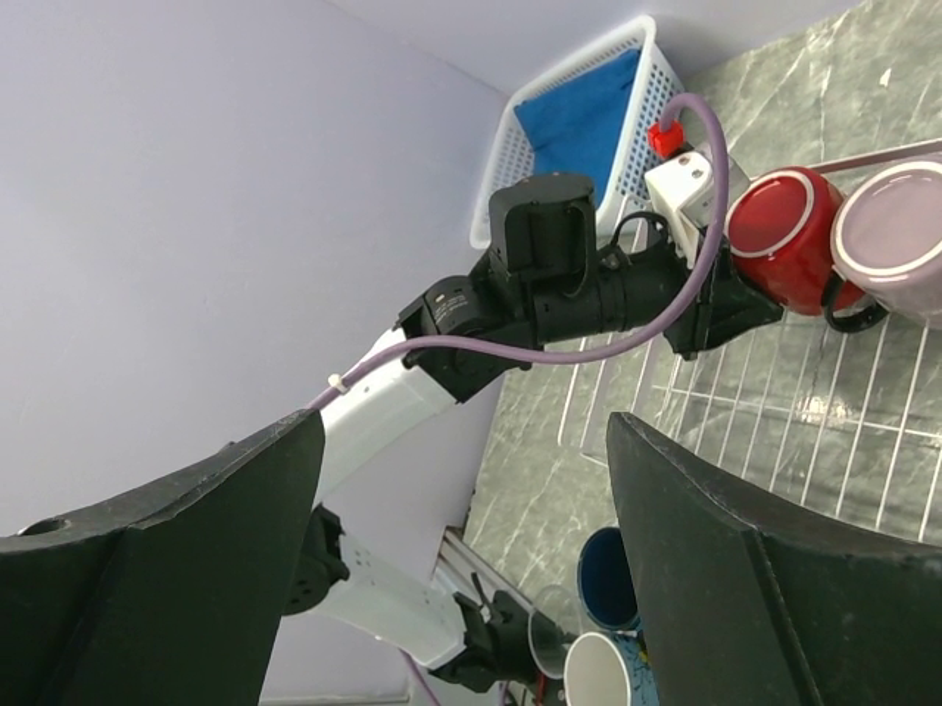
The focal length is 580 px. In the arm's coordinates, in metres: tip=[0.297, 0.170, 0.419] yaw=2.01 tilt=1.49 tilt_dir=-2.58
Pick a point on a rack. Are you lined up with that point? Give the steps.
Rack: at (826, 418)
Going straight down, the gripper lands: right of the picture
Gap right in the picture ≈ -0.106 m
Gap up in the picture ≈ 0.138 m
Picture right, in the arm's axes = (cos(yaw), sin(yaw)) = (cos(2.01), sin(2.01)) = (-0.425, 0.905)
Picture up, in the arm's axes = (-sin(yaw), cos(yaw)) = (-0.905, -0.425)
Move = gap right × picture right + gap up × picture up = -0.106 × (-0.425, 0.905) + 0.138 × (-0.905, -0.425) = (-0.080, -0.155) m
Target = tip + move = (0.297, 0.170) + (-0.080, -0.155) = (0.217, 0.015) m
Distance to move = √((-0.080)² + (-0.155)²) = 0.174 m
Lined up (within 0.02 m)? 0.174 ≥ 0.02, so no
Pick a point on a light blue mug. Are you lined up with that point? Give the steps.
Light blue mug: at (610, 672)
Going straight down, the gripper lands: right of the picture
Gap right in the picture ≈ -0.310 m
Gap up in the picture ≈ -0.042 m
Picture right, in the arm's axes = (cos(yaw), sin(yaw)) = (cos(2.01), sin(2.01)) = (-0.425, 0.905)
Picture up, in the arm's axes = (-sin(yaw), cos(yaw)) = (-0.905, -0.425)
Move = gap right × picture right + gap up × picture up = -0.310 × (-0.425, 0.905) + (-0.042) × (-0.905, -0.425) = (0.170, -0.263) m
Target = tip + move = (0.297, 0.170) + (0.170, -0.263) = (0.467, -0.093) m
Distance to move = √(0.170² + (-0.263)²) = 0.313 m
Lined up (within 0.02 m)? 0.313 ≥ 0.02, so no
